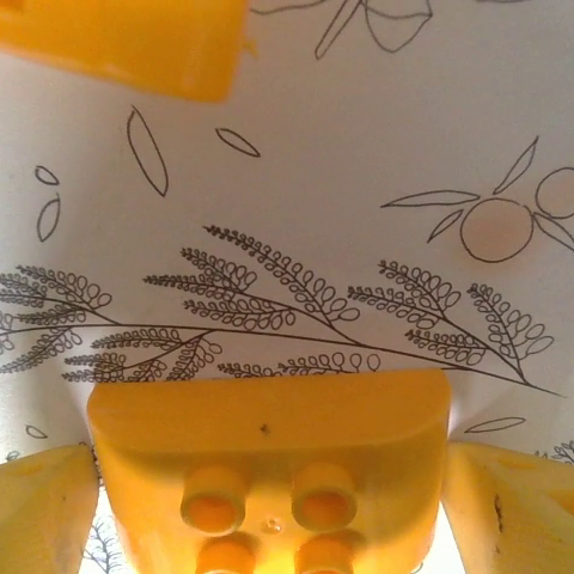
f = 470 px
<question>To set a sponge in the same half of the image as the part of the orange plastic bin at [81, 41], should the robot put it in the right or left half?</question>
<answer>left</answer>
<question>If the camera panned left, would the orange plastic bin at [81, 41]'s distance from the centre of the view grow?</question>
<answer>no</answer>
